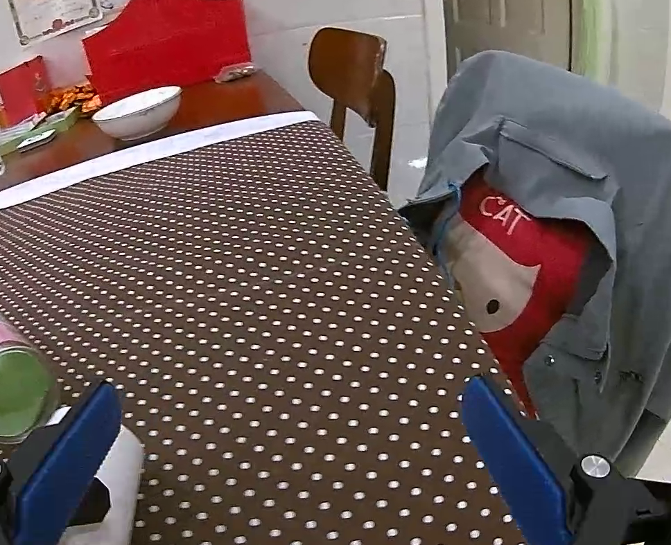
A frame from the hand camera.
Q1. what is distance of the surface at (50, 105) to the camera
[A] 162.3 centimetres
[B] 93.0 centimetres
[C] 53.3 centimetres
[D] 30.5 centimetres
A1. B

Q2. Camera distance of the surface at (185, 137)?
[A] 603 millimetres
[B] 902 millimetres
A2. A

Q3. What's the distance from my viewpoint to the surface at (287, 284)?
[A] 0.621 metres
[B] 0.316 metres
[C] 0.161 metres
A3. B

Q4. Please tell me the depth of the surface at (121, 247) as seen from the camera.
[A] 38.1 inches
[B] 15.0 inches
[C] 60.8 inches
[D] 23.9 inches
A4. B

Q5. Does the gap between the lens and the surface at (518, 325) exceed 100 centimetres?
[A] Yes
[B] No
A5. B

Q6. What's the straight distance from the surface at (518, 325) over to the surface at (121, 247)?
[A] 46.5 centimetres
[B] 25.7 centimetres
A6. A

